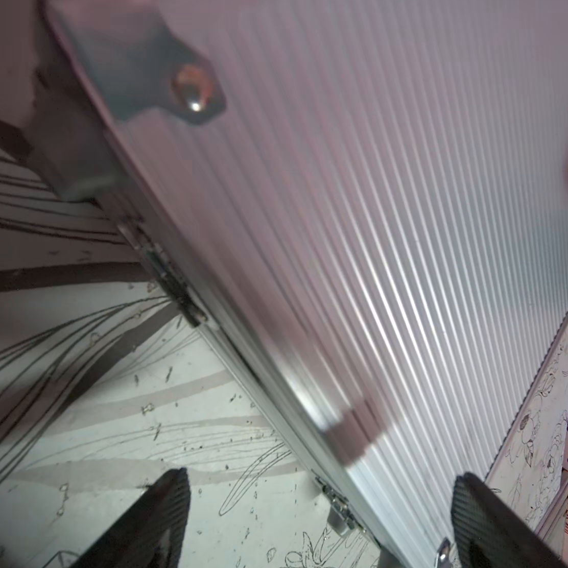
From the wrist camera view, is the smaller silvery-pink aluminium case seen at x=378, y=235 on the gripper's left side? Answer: nope
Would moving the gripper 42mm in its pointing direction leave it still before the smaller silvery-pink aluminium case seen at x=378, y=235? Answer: nope
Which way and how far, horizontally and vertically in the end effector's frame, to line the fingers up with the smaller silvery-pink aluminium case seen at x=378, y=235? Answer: right: 15mm / up: 60mm
